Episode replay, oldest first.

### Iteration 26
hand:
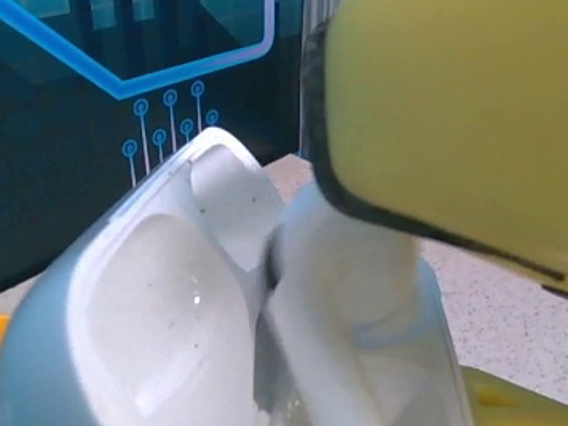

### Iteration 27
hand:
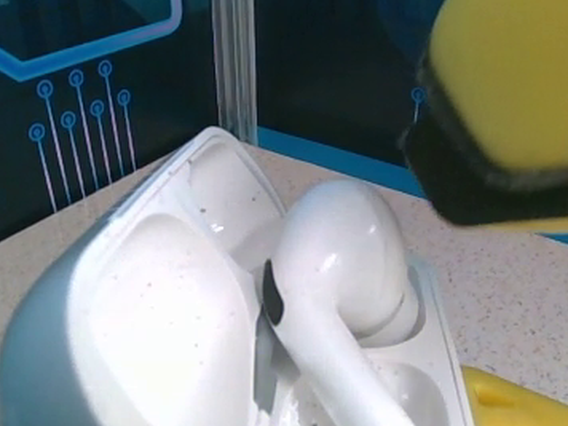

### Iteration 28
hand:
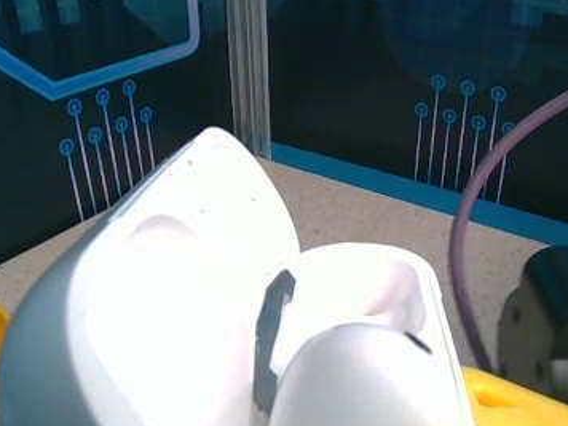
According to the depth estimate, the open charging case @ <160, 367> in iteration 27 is 2.1 inches from the camera.
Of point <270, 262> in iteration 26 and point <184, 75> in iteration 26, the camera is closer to point <270, 262> in iteration 26.
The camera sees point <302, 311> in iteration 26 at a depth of 2.9 inches.
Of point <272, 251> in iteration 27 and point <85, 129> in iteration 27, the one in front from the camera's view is point <272, 251> in iteration 27.
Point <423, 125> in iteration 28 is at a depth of 29.5 inches.
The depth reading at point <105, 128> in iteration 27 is 27.4 inches.
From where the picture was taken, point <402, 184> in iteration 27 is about 28.6 inches away.
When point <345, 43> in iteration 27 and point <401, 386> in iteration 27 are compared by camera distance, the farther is point <345, 43> in iteration 27.
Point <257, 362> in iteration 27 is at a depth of 2.6 inches.
